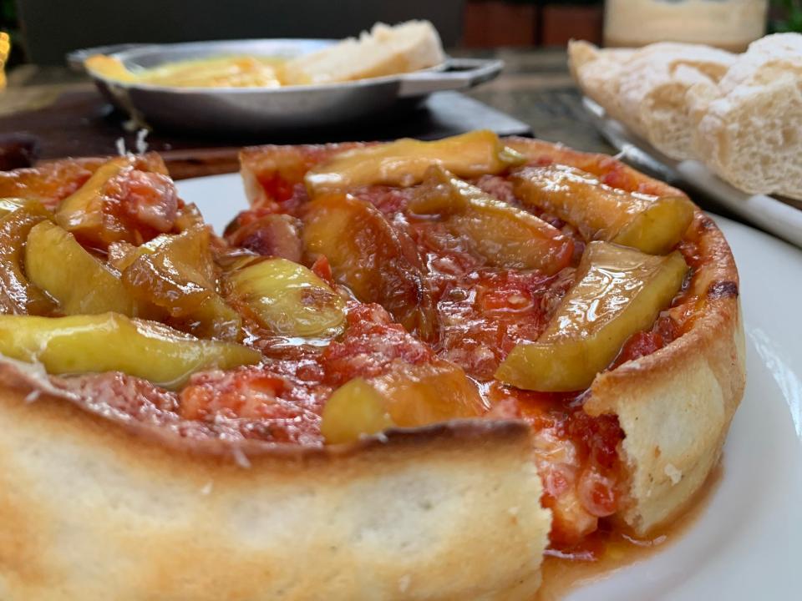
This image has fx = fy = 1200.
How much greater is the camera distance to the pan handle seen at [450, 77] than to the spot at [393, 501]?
~24.7 cm
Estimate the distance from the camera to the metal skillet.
~51.5 cm
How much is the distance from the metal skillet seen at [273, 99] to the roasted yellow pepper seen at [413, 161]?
~14.3 cm
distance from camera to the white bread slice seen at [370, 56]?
~59.5 cm
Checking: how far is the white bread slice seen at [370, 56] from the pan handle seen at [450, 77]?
~7.8 cm
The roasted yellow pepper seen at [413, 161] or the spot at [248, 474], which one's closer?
the spot at [248, 474]
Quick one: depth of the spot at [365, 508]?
~28.2 cm
